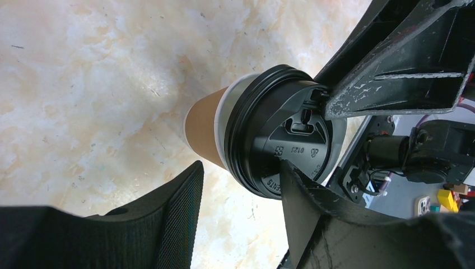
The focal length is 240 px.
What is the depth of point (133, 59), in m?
0.22
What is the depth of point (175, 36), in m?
0.24
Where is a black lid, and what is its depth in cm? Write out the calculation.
Location: (278, 129)
Opposite edges: (244, 186), (322, 87)
Span in pixels = √((322 - 244)² + (186 - 87)²) = 126 px
Actual span ≈ 7.5 cm
Distance = focal length × actual span / span in pixels = 240 × 7.5 / 126 = 14.3 cm
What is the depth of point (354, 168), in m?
0.42
